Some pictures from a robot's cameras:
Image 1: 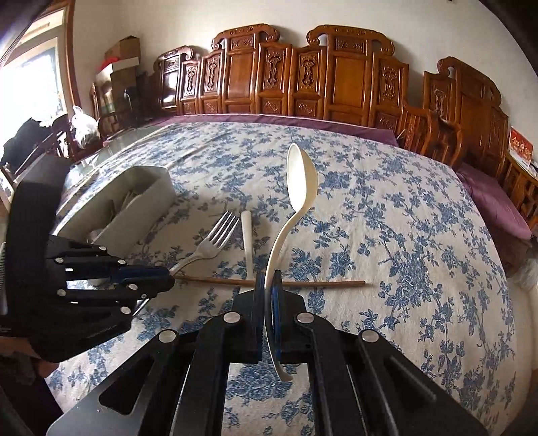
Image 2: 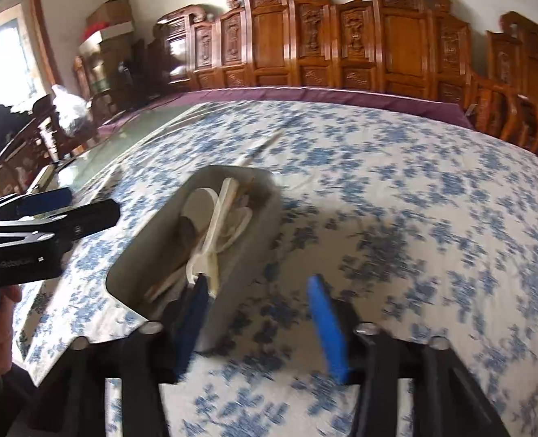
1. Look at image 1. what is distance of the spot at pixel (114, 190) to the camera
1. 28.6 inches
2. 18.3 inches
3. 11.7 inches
3.
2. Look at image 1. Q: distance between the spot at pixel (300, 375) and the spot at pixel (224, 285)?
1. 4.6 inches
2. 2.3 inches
1.
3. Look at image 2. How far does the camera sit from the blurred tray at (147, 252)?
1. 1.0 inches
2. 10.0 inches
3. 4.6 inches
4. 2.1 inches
2.
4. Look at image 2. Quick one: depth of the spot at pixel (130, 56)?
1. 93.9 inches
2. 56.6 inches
2.
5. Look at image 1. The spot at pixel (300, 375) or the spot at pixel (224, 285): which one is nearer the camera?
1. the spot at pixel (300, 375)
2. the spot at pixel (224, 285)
1.
